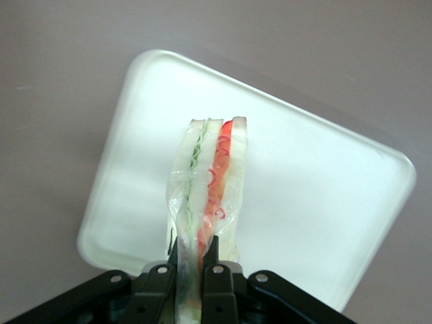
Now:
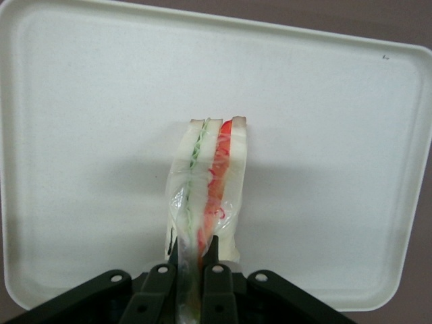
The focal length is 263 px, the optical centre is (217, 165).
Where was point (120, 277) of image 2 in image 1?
on the gripper
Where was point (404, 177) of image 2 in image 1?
[371, 239]
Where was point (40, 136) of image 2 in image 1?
[140, 143]
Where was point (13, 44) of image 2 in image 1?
[145, 79]
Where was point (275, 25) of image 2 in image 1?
[321, 117]
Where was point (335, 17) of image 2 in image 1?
[360, 122]
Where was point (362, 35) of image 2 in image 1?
[374, 138]
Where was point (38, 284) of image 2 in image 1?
[101, 243]
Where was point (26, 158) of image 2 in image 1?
[124, 156]
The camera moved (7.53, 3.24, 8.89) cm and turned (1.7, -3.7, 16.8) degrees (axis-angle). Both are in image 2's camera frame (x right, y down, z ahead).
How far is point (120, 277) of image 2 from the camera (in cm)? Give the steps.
In image 1: it moves with the camera, so can't triangulate
Depth by eye ≈ 10.9 cm
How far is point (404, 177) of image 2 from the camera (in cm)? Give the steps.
In image 1: (371, 239)
Lens distortion: small
Corrected for the turn = (371, 239) rotated by (-1.7, 3.7, -16.8) degrees = (413, 198)
Shift in y = 198 - 177 = 21 px
Pixels from centre = 198 - 165 = 33 px
Depth = (focal length · move down - pixels from centre · move ahead) / shift = (263 · 3.24 - 33 · 8.89) / 21 = (852.12 - 293.37) / 21 = 558.75 / 21 = 26.6 cm
